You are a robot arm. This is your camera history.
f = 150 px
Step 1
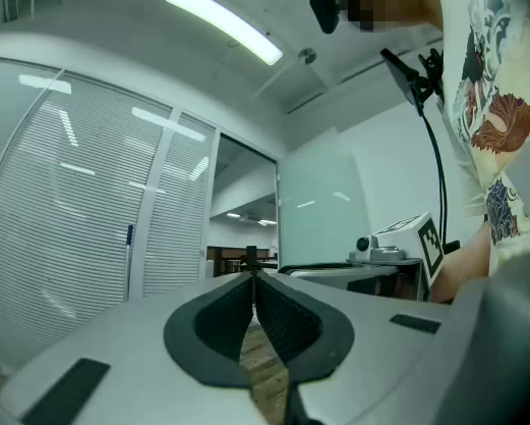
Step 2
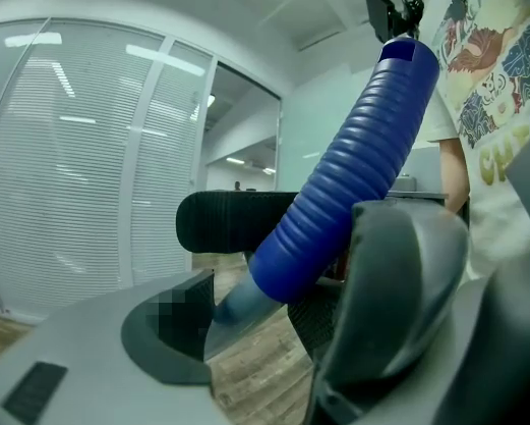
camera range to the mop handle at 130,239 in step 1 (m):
0.77
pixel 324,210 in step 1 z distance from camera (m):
1.54
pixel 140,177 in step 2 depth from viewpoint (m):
0.84
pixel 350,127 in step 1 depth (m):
1.77
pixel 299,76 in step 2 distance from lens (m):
1.85
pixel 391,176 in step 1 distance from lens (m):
1.29
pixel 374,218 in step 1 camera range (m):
1.39
